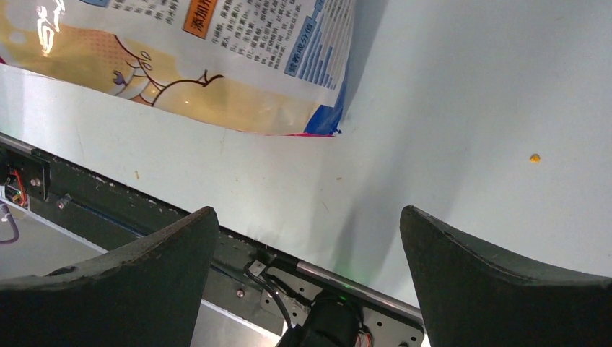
distance camera the surface at <185, 81>
Round it.
Answer: The depth is 7 in.
Going by depth from the camera, is the surface at <115, 215> the nearer one relative to the surface at <359, 16>? Return a boolean.
Answer: False
Say whether the surface at <150, 76> sits closer to the lens than the surface at <543, 199> does. Return a boolean.
Answer: True
Judging from the image, how far is the surface at <556, 185> from the surface at <150, 76>? Round it.
Answer: Somewhere around 14 in.
Which is further off, the surface at <48, 118> or the surface at <556, 185>?
Answer: The surface at <48, 118>.
Not the pixel distance, the real one: how far is the surface at <115, 215> from the surface at <185, 81>? Round it.
Answer: It comes to 16 in.
